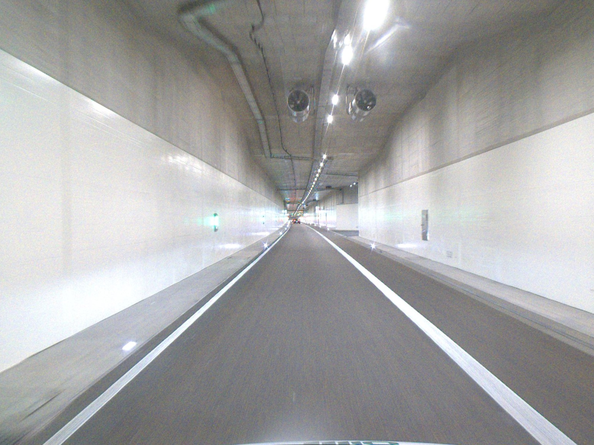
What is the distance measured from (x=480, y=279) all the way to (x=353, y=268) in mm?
4551

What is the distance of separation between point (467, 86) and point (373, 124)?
520 inches

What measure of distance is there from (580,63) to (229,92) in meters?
14.7

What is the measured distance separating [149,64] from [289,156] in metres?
24.3

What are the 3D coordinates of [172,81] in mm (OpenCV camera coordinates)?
(-2854, -3096, 13862)

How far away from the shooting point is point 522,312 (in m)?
9.42

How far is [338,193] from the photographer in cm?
7639

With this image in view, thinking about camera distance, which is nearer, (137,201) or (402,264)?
(137,201)

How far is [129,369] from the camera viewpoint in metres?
6.10

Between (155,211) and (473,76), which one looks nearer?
(155,211)

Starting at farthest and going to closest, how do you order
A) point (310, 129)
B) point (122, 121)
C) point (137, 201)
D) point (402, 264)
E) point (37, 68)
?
point (310, 129) > point (402, 264) > point (137, 201) > point (122, 121) > point (37, 68)

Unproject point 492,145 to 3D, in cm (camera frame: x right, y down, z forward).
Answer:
(471, -177, 1430)

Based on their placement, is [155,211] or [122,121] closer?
[122,121]

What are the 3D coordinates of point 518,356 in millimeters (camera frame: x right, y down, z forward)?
(2430, 1410, 6507)

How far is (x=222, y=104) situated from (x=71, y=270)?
15532 millimetres

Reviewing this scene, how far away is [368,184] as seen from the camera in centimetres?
4132

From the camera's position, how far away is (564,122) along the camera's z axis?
10322mm

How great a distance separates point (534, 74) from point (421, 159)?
11.4 meters

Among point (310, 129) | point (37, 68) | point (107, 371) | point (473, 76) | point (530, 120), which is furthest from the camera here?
point (310, 129)

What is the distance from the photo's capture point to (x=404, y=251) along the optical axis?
2507 centimetres

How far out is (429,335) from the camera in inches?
304

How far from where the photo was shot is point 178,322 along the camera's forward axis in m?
8.90

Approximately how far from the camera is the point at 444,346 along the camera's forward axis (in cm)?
706
